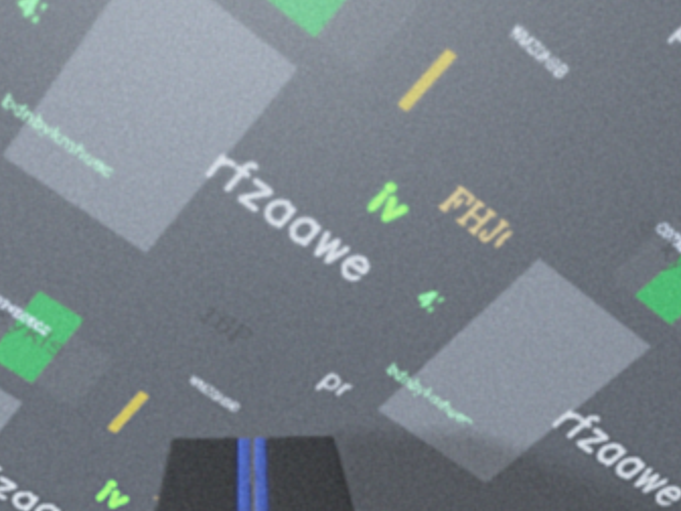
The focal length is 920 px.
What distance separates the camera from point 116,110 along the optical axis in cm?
10.7

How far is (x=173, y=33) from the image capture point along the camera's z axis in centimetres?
10.3

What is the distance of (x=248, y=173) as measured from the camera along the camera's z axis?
112 mm

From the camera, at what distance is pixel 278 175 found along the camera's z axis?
11.2cm

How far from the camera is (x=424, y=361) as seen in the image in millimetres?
126

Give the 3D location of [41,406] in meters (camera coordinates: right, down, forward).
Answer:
(-0.042, 0.021, 0.125)

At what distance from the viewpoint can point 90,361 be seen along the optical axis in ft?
0.401

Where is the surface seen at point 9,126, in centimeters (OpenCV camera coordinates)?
(-3.9, -1.5, 10.6)

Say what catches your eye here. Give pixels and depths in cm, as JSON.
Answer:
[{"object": "box", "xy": [252, 242], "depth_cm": 11.6}]

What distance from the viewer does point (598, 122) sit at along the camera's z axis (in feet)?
0.368

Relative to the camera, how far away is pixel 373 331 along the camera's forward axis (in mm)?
123
